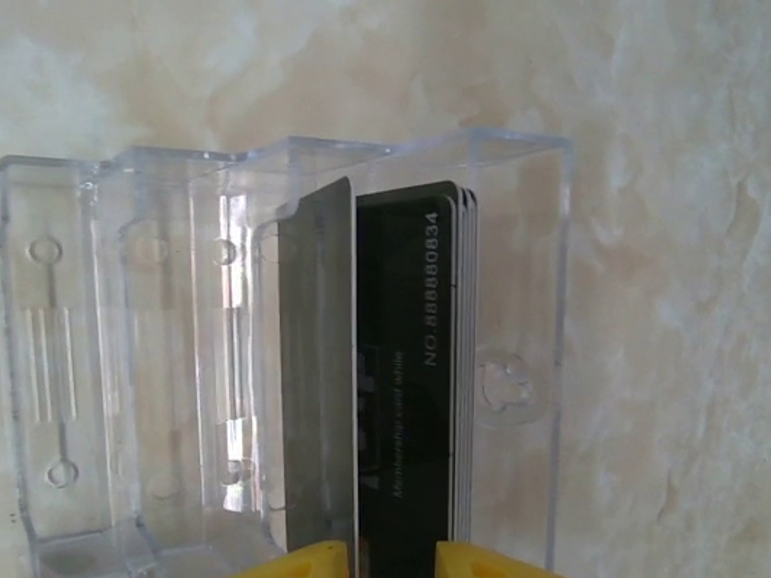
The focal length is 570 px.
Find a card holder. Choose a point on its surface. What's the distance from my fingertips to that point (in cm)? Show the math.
Where the fingertips would meet: pixel (393, 569), depth ≈ 9.3 cm
Card holder: pixel (181, 370), depth ≈ 17.1 cm
Forward = object depth - fingertip depth = 17.1 - 9.3 = 7.8 cm
Right of the fingertips ≈ -6.3 cm
Down from the fingertips ≈ -3.0 cm
Straight-line distance = √(forward² + right² + down²) = √(7.8² + (-6.3)² + (-3.0)²) = 10.5 cm
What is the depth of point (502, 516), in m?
0.24
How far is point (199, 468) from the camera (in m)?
0.18
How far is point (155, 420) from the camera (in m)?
0.17
